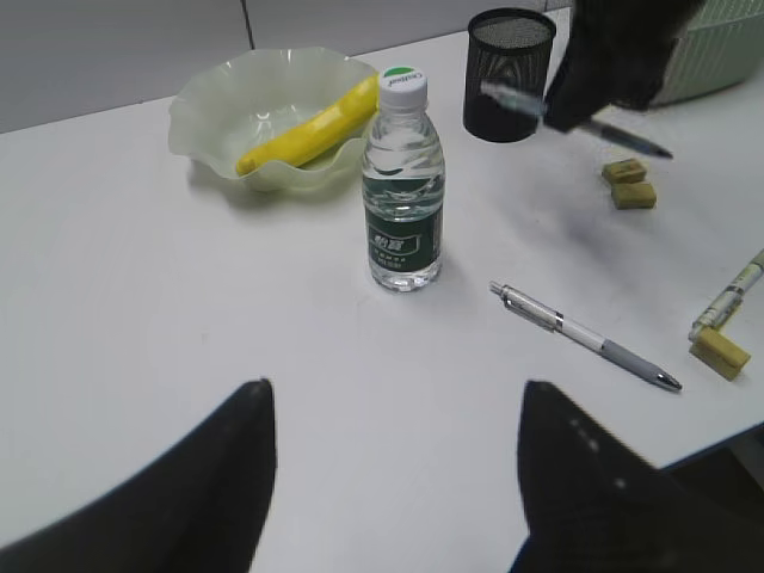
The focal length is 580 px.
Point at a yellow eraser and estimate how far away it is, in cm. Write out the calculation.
Position in the image: (720, 352)
Opposite edges: (710, 365), (728, 340)
Size in the image = √((728 − 710)² + (365 − 340)²) = 31 px
Actual size ≈ 2.1 cm
Distance from the camera = focal length × actual size / size in the image = 580 × 2.1 / 31 = 39.3 cm
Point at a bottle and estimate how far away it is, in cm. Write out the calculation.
Position in the image: (404, 167)
Opposite edges: (363, 179), (444, 179)
Size in the image = 444 − 363 = 81 px
Actual size ≈ 5.4 cm
Distance from the camera = focal length × actual size / size in the image = 580 × 5.4 / 81 = 38.7 cm
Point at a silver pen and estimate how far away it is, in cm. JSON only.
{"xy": [516, 301], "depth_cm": 44.0}
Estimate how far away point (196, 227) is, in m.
0.518
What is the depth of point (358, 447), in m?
0.372
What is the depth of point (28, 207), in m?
0.545
